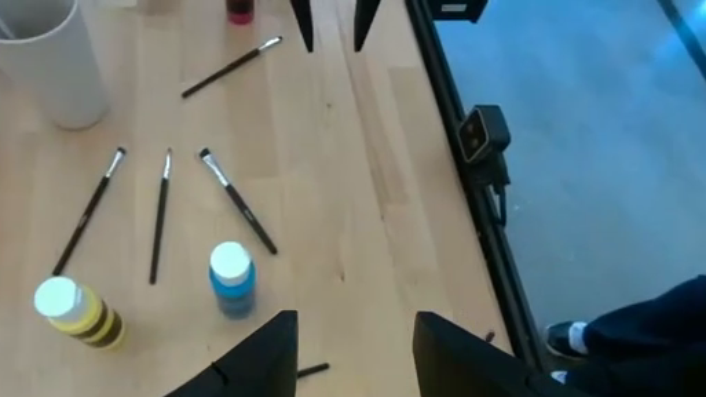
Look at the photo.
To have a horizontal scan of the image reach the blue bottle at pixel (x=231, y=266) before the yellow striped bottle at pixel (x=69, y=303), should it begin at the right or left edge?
right
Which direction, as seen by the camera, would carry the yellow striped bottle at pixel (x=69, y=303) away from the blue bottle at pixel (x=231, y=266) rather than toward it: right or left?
left
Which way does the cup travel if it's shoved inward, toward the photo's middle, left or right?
right
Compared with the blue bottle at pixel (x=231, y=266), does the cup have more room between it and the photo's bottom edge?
yes
